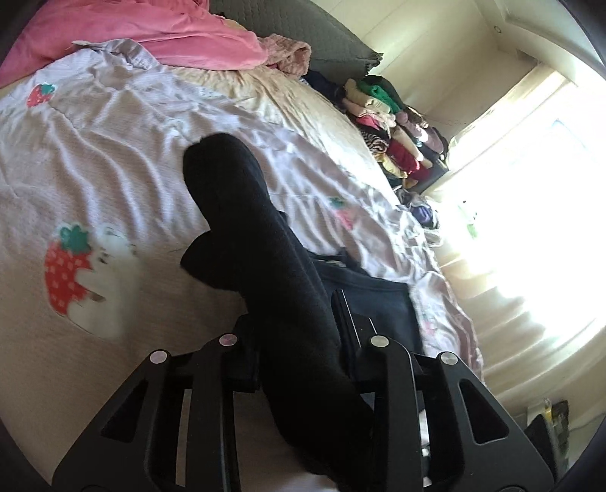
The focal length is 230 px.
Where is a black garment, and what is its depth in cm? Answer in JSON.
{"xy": [320, 414], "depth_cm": 6.2}
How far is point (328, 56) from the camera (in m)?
1.37
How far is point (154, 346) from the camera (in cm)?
12.5
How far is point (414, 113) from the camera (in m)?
1.53
